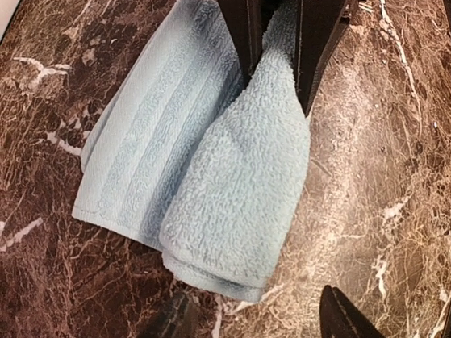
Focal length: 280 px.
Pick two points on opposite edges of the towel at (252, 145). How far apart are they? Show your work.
Actual size ≈ 5.0 cm
Edge pixels: (208, 129), (308, 165)
Apparent size = √((308 − 208)² + (165 − 129)²) = 106 px
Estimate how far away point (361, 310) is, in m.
0.16
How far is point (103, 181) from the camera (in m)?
0.14
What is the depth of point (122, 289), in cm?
14.6
